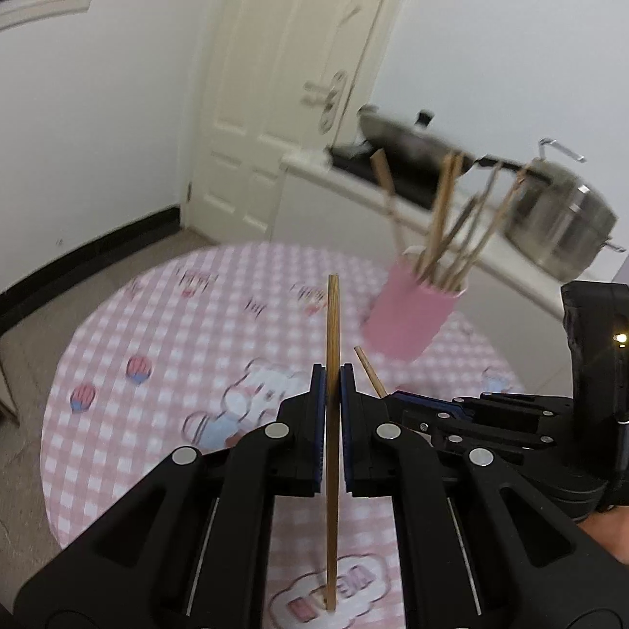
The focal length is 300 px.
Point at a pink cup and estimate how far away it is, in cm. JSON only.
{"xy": [409, 311], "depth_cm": 29.6}
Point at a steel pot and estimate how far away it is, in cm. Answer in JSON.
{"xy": [560, 223], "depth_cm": 50.5}
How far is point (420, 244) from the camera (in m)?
0.56
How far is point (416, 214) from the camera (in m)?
0.56
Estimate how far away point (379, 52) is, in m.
0.76
